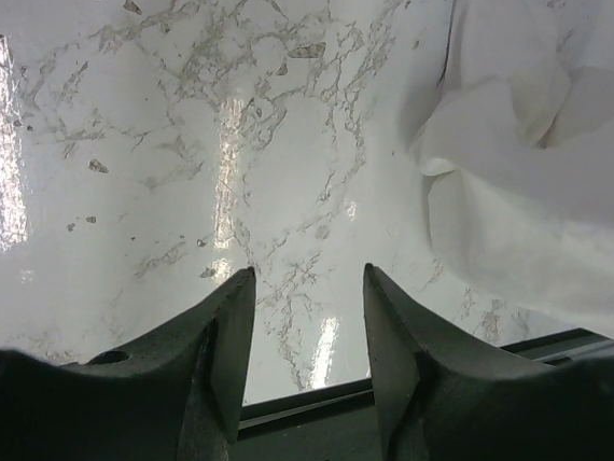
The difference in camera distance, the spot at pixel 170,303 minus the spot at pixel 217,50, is 6 centimeters.
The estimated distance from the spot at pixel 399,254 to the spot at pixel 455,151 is 12 centimeters.
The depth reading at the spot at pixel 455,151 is 29 centimeters.
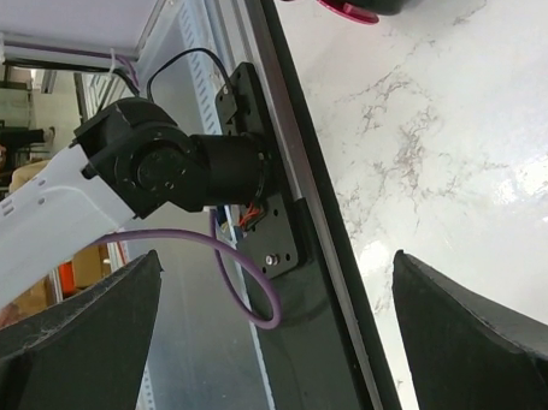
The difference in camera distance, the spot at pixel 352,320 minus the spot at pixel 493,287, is 10 centimeters.
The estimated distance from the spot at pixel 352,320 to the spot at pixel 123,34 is 54 centimeters.
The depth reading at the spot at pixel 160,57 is 63 centimeters.
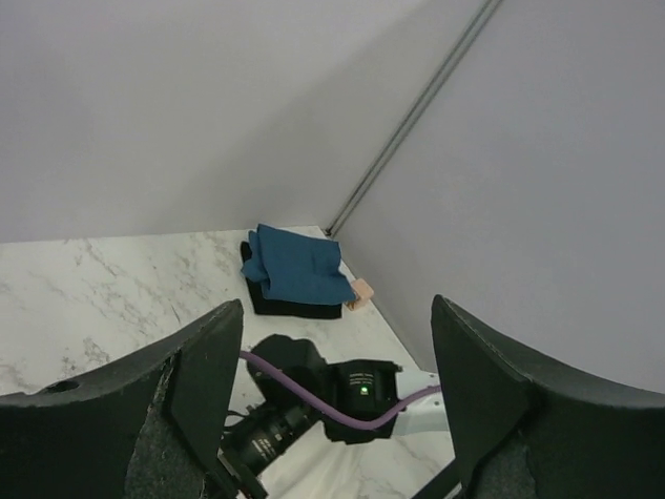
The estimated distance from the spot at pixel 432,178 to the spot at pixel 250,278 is 51 centimeters.
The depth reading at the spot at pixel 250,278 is 90 centimeters.
